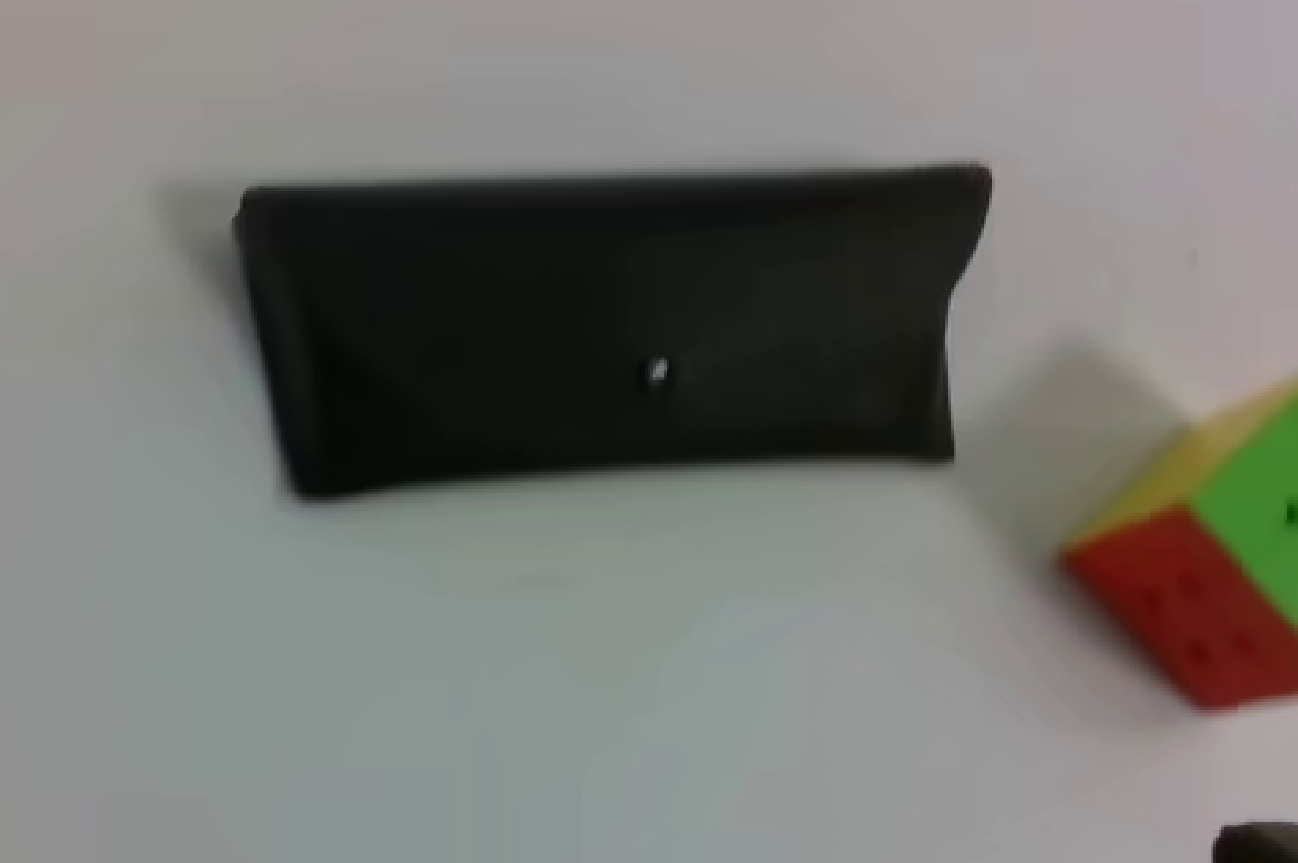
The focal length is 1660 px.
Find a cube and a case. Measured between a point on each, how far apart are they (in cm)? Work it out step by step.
Cube: at (1217, 558), depth ≈ 35.5 cm
Case: at (610, 323), depth ≈ 37.1 cm
Offset across the image ≈ 13.7 cm
Depth offset = 37.1 − 35.5 = 1.6 cm
Total distance = √(offset across the image² + depth offset²) = √(13.7² + 1.6²) = 13.8 cm
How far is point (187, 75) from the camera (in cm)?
39.7
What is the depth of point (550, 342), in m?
0.371
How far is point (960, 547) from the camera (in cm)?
40.3
